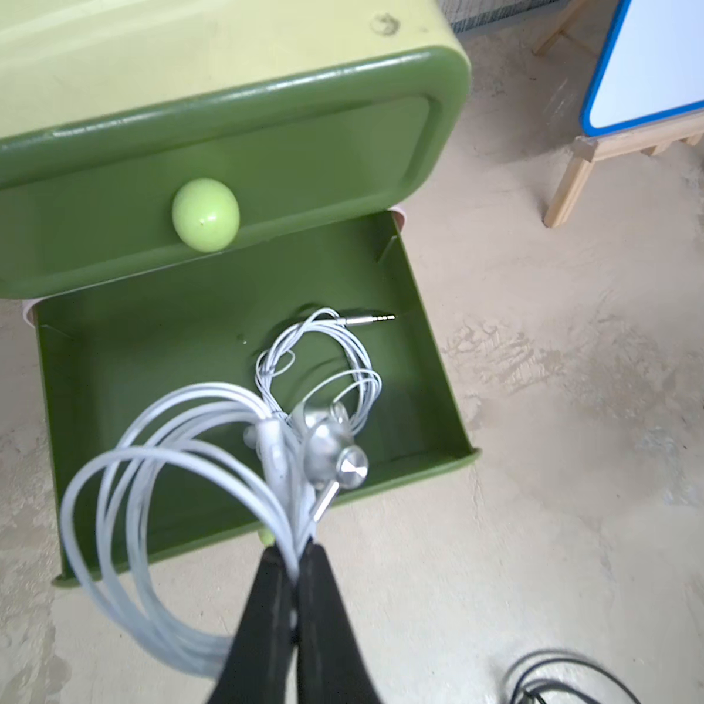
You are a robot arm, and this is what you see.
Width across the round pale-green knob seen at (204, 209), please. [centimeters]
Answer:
2.1 cm.
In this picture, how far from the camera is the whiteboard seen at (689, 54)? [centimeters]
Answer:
25.8 cm.
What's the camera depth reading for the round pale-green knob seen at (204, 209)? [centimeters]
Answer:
12.4 cm.
